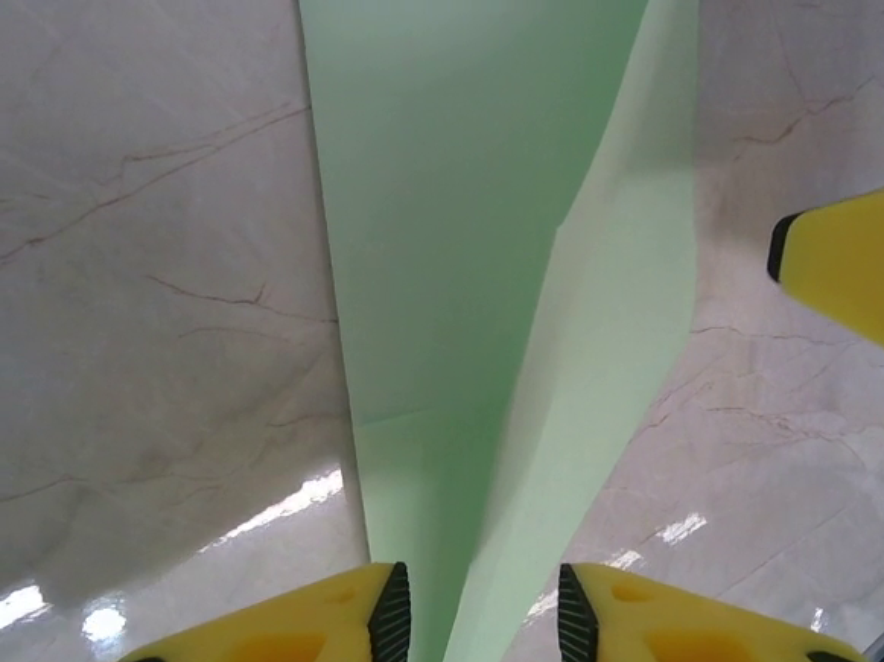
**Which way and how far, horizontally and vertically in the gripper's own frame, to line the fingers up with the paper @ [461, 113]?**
left: 0.004 m; up: 0.066 m

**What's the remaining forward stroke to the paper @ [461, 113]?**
0.054 m

